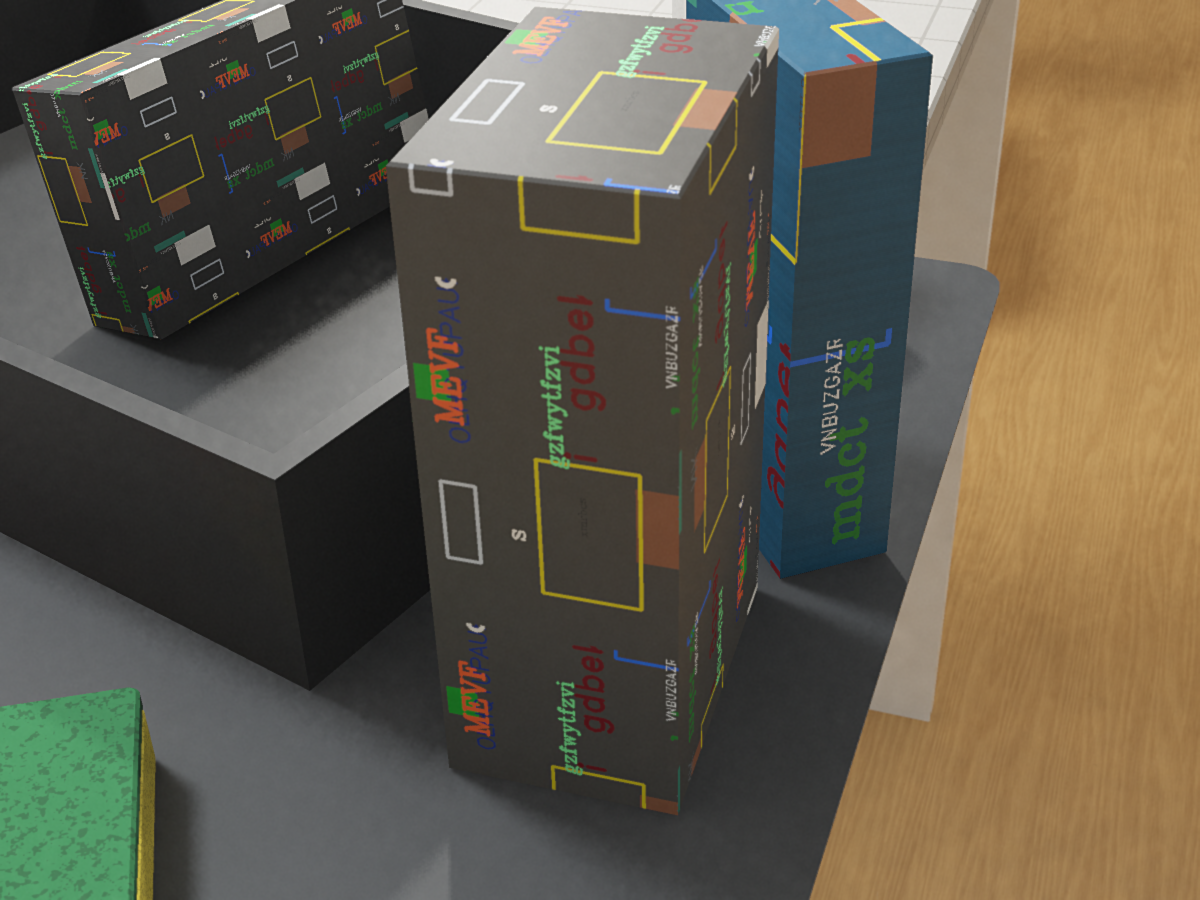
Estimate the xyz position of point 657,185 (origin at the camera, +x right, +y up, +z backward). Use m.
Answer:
(0.012, 0.054, -0.339)

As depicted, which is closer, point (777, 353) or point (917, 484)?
point (777, 353)

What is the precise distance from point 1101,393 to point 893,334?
140.3cm

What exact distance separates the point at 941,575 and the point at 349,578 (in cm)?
90.1

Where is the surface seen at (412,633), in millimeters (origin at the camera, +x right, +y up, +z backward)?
(-56, -55, -500)

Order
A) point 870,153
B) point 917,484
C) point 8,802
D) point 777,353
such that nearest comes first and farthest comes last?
point 8,802
point 870,153
point 777,353
point 917,484

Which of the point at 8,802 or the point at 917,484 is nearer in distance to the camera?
the point at 8,802

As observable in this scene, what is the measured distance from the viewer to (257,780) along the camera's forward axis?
45.2 centimetres

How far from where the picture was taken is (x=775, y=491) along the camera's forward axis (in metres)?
0.504

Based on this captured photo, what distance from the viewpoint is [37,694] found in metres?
0.482

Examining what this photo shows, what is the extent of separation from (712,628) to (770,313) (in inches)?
3.71

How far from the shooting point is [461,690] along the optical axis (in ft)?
1.425

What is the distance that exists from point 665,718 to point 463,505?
7.6 cm

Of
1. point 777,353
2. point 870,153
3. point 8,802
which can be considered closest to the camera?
point 8,802

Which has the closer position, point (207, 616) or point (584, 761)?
point (584, 761)

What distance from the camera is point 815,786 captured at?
0.445 metres

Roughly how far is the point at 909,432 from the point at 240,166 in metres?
0.274

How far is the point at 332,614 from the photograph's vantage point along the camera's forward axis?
47.8 cm

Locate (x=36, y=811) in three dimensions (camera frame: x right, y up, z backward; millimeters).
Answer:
(-138, -89, -409)

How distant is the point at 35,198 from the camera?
744 mm

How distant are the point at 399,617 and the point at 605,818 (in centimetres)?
10.3

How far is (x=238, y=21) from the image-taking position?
636 millimetres

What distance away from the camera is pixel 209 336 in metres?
0.641
